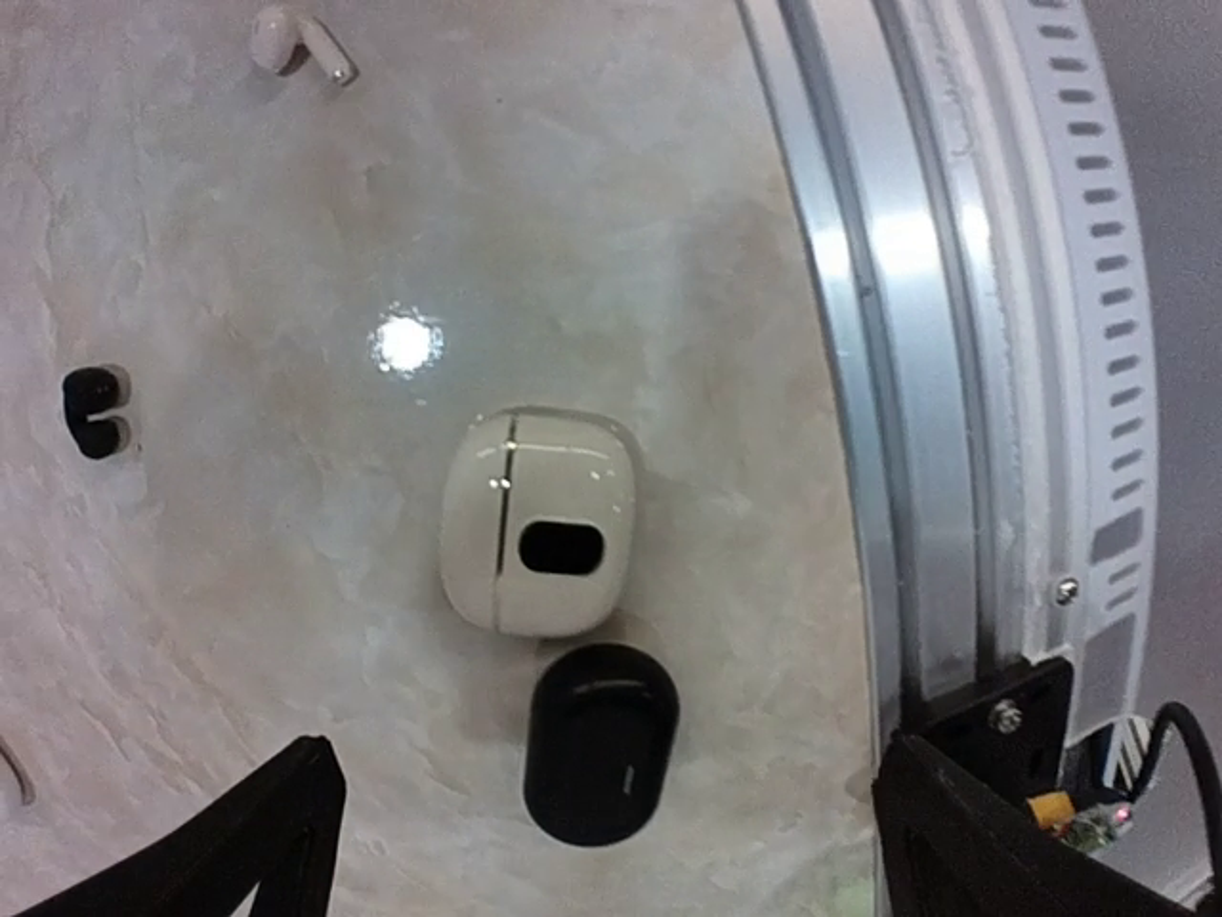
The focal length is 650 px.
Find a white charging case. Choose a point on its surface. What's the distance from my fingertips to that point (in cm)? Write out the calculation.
Where the fingertips would meet: at (607, 786), depth ≈ 9.3 cm
White charging case: at (541, 488), depth ≈ 14.0 cm
Forward = object depth − fingertip depth = 14.0 − 9.3 = 4.7 cm
Right of the fingertips ≈ -1.4 cm
Down from the fingertips ≈ -4.4 cm
Straight-line distance = √(forward² + right² + down²) = √(4.7² + (-1.4)² + (-4.4)²) = 6.6 cm
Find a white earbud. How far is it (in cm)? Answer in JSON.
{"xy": [281, 27], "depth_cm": 12.5}
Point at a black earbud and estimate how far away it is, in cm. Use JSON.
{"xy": [96, 390], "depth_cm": 14.2}
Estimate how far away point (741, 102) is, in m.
0.15
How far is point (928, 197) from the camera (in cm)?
15.3
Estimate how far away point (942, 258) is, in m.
0.16
